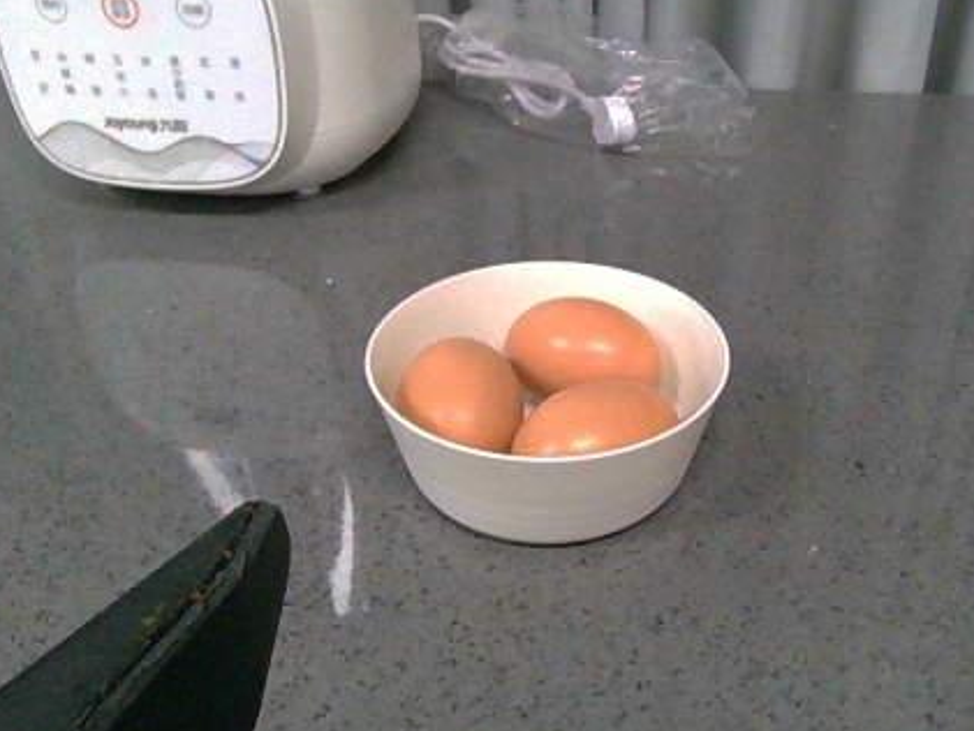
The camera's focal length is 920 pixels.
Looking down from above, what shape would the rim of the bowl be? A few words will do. Round, like a circle
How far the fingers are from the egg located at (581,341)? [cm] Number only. 22.5
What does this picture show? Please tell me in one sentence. A pale bowl holding three brown eggs sits on a speckled grey countertop, with a cream-coloured appliance and a clear plastic bag containing a white cable behind it.
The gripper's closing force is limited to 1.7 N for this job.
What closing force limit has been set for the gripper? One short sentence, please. The closing force is limited to 1.7 N.
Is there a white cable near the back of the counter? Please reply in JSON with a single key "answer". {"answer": "yes"}
